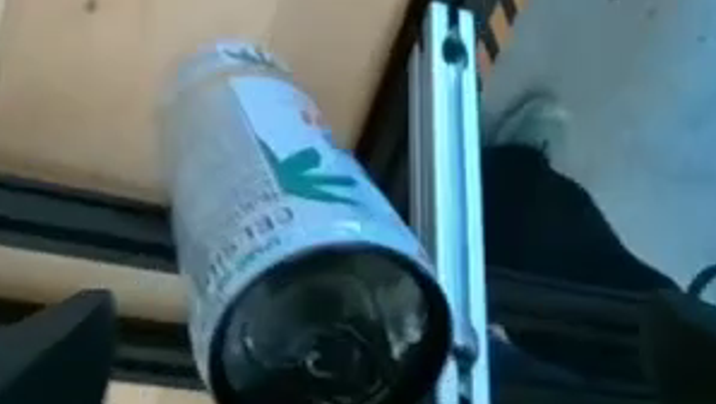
**Question:** Is the spot at pixel column 457, row 246 at less than 100mm from the camera? Reply YES or NO.
**Answer:** NO.

**Question:** The spot at pixel column 618, row 30 — depth (mm)? A rough figure will do. Tell me briefly.
**Answer:** About 1328mm from the camera.

**Question:** please estimate depth for the spot at pixel column 464, row 116
In mm, please. A rough figure will do. Tell me briefly.
**Answer:** Roughly 302mm from the viewpoint.

**Question:** From where this photo was taken, how far away is the spot at pixel column 436, row 107 (mm)? A rough figure will do. Answer in a sentence.
**Answer:** I'd say 305mm.

